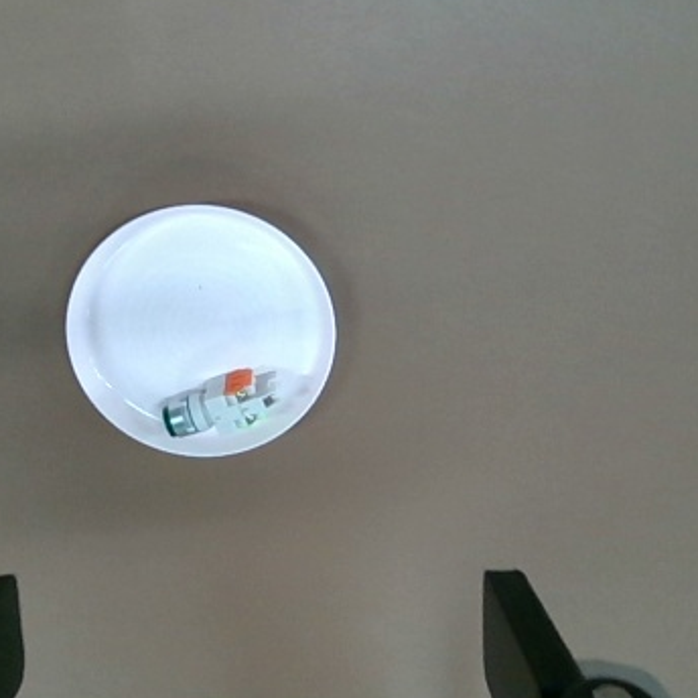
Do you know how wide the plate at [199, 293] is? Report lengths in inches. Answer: 7.4in.
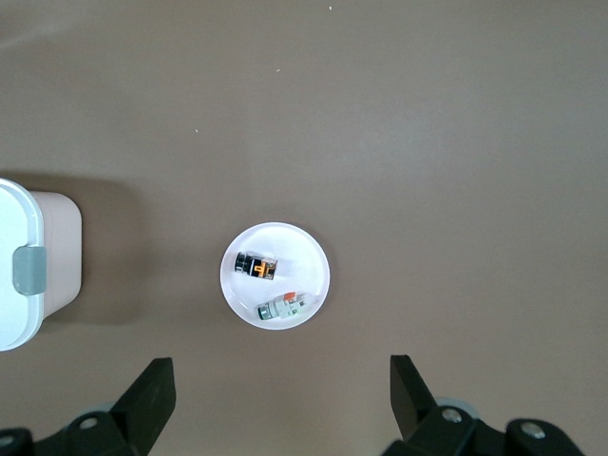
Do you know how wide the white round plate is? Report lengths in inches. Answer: 7.3in.
